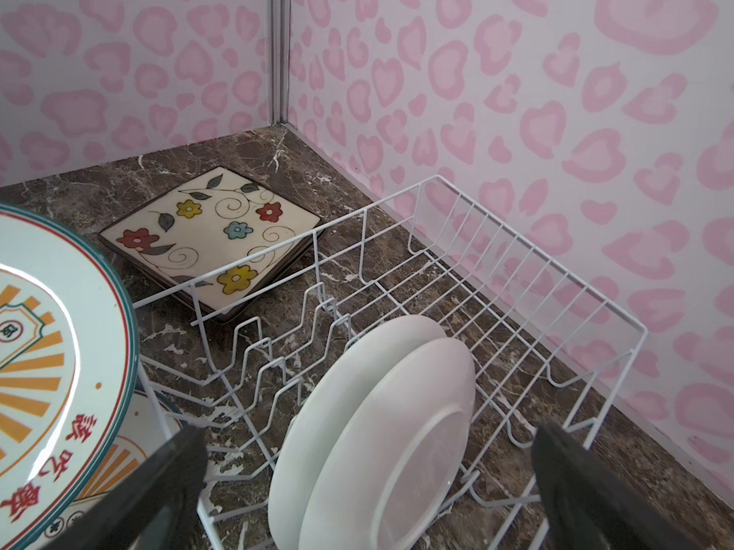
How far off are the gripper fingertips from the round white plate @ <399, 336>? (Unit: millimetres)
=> 153 mm
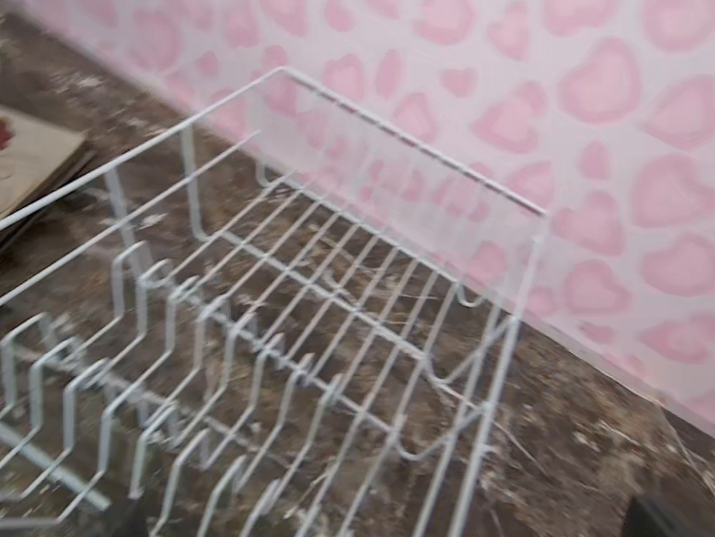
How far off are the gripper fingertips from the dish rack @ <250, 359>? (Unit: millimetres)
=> 352 mm
